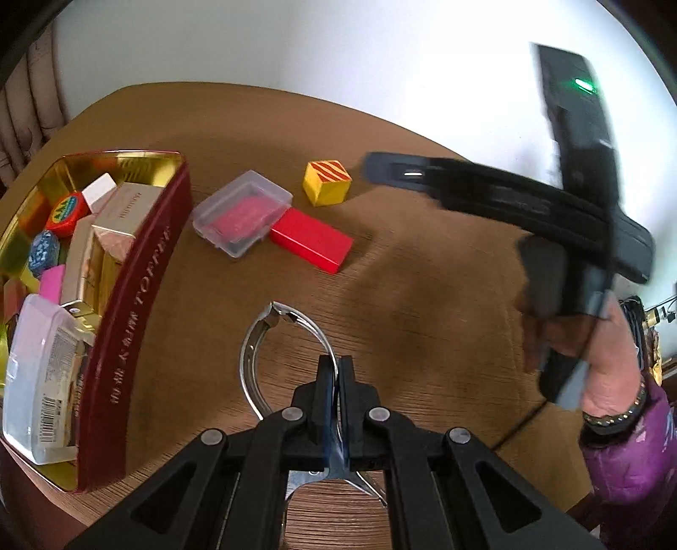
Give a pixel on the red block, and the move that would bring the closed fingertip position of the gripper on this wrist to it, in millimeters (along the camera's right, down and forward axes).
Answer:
[311, 246], offset (-20, -70, 93)

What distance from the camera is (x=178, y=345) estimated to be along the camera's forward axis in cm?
17.2

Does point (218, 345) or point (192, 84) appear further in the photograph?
point (192, 84)

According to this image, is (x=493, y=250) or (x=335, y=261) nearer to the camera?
(x=335, y=261)

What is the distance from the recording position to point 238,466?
0.200ft

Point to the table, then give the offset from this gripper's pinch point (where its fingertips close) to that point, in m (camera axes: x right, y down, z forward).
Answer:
(423,296), offset (0.090, -0.025, 0.124)

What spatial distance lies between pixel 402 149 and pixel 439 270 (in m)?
0.21

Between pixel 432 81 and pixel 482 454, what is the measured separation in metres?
0.41

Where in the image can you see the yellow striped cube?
[327,182]

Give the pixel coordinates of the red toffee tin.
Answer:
[139,296]

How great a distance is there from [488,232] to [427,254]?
0.490 feet

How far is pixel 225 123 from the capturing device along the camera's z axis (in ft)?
0.94

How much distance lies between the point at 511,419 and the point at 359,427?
0.27m

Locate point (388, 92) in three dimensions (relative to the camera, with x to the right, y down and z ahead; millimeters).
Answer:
(81, -292, 306)

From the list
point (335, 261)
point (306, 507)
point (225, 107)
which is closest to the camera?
point (306, 507)

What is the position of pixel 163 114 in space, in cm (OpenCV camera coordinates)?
(-25.6, -25.8, 26.2)

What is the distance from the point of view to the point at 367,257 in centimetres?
25.5

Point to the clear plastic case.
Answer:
(241, 212)

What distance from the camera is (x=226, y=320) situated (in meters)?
0.19

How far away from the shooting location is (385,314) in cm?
23.3

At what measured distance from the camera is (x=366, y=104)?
33.5 cm

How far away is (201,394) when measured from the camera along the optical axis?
163mm

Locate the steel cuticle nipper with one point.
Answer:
[254,343]
